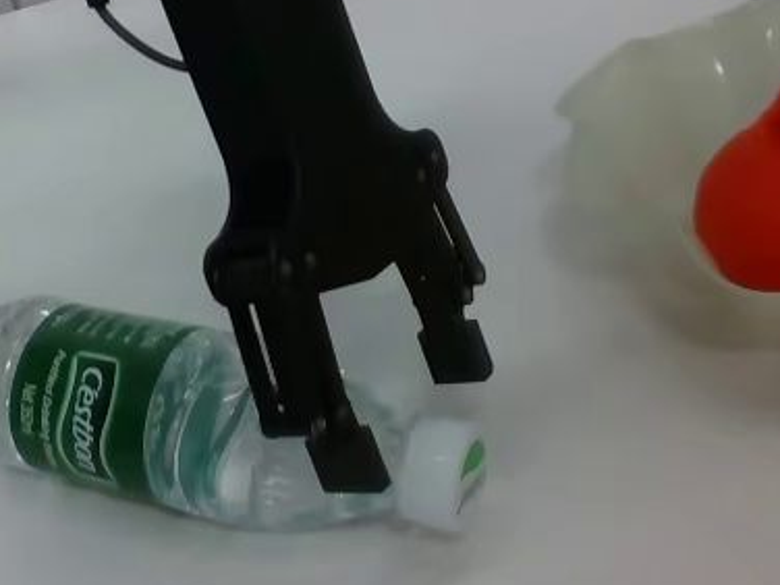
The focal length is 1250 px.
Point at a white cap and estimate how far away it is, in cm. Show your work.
Position in the image: (444, 471)
Edge pixels: (425, 526), (459, 419)
Apparent span = sqrt((459 - 425)^2 + (526 - 419)^2) = 112 px
Actual span ≈ 3.3 cm
Distance from the camera = focal length * actual span / apparent span = 1250 * 3.3 / 112 = 36.8 cm
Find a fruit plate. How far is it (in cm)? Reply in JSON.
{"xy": [664, 100], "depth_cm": 52.3}
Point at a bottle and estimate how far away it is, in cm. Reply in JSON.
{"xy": [121, 405], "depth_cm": 39.8}
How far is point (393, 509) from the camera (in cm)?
38.2
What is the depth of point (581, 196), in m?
0.48
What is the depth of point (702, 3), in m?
0.68
